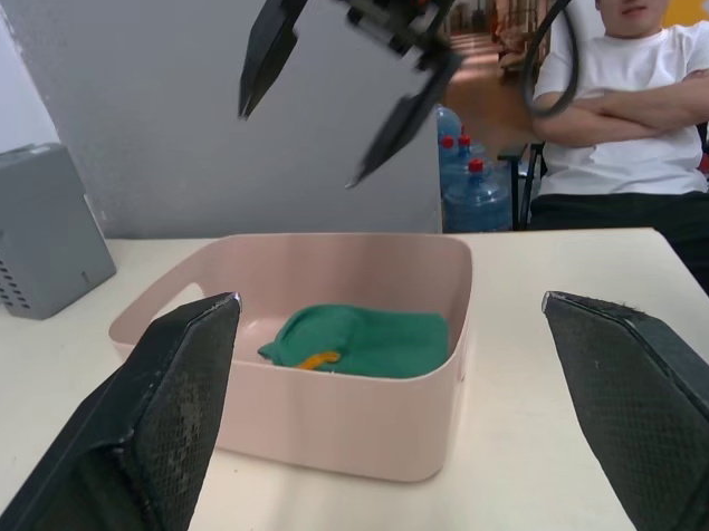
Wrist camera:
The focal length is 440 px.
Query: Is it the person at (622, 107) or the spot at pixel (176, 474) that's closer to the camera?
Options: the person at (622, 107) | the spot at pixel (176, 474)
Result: the spot at pixel (176, 474)
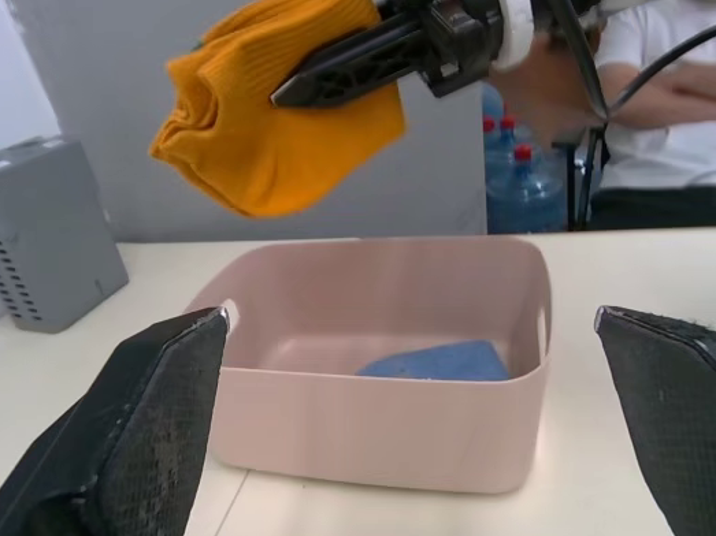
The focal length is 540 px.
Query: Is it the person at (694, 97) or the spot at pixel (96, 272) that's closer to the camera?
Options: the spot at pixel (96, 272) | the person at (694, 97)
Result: the spot at pixel (96, 272)
